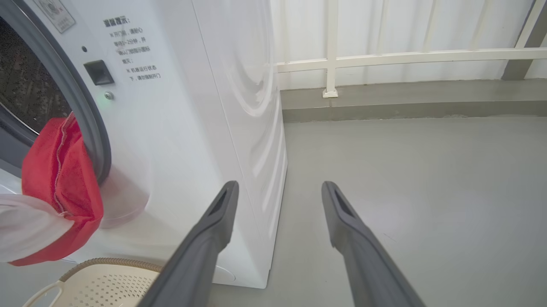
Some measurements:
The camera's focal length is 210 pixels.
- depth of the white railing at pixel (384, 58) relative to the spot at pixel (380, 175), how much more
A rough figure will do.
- 273 millimetres
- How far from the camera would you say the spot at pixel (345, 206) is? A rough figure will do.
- 89 millimetres
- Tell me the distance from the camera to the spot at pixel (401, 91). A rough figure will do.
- 1092 millimetres
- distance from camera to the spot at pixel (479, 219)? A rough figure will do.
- 554 millimetres
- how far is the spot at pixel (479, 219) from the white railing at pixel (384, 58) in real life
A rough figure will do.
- 829 millimetres
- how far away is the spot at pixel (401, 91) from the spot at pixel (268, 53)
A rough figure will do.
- 936 millimetres
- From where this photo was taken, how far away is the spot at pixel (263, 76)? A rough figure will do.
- 440 millimetres
